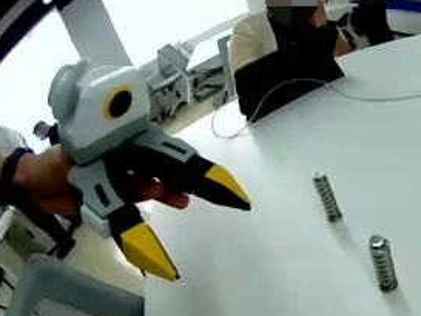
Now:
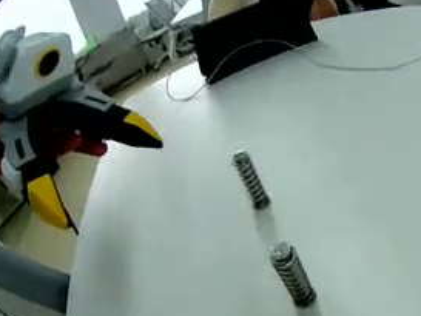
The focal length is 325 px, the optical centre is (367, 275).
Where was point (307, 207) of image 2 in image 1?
[374, 217]
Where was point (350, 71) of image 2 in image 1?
[383, 102]
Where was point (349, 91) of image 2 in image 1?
[387, 120]
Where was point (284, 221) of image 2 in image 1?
[357, 229]
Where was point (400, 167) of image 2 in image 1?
out of view
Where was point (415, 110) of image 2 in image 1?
out of view
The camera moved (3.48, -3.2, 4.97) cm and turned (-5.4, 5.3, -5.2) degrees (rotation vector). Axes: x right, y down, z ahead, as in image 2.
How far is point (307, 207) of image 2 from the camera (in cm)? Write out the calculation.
In image 1: (374, 217)
Lens distortion: small
Without the rotation = (374, 217) rotated by (5.4, -5.3, 5.2) degrees = (351, 184)
Disparity in x = 351 - 307 = 44 px
Pixels from centre = 351 - 367 = -16 px
Depth = (focal length × move right - pixels from centre × move ahead) / disparity = (325 × 3.48 - (-16) × 4.97) / 44 = (1131 - (-79.52)) / 44 = 1210.52 / 44 = 27.5 cm
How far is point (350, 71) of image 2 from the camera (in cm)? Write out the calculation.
In image 1: (383, 102)
Lens distortion: too large to triangulate
Depth ≈ 40.5 cm
